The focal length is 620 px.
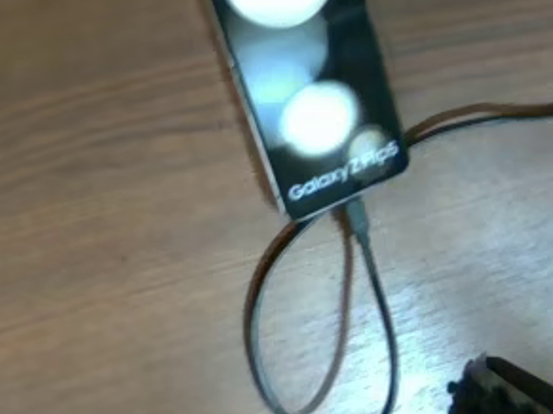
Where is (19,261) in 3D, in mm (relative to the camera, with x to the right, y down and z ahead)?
(-116, 25, 268)

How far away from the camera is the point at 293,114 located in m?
0.291

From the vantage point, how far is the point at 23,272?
0.271m

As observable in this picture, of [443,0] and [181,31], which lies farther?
[443,0]

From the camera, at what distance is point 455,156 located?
34.5 centimetres

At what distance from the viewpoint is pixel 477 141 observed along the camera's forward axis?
34.8 cm

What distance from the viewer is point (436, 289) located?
0.364m

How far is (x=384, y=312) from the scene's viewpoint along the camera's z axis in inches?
13.88

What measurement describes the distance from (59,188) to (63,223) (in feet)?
0.053

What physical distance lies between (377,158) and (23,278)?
17.8 cm

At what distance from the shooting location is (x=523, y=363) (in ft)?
1.331

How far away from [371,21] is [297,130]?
0.062 metres

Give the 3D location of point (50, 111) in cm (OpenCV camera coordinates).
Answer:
(-9.8, -4.2, 25.6)

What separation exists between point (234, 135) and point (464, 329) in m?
0.185

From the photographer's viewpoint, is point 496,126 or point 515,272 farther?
point 515,272

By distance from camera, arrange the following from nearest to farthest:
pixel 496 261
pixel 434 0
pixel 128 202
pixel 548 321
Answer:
1. pixel 128 202
2. pixel 434 0
3. pixel 496 261
4. pixel 548 321

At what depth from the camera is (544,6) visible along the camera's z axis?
1.119ft

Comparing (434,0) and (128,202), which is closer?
(128,202)

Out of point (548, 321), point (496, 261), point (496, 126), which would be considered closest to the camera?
point (496, 126)

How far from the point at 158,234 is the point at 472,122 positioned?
17.6 cm

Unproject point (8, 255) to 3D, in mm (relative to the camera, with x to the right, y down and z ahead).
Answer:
(-120, 22, 266)

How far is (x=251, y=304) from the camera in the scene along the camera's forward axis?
1.051ft

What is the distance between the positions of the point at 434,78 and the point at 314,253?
0.108 metres
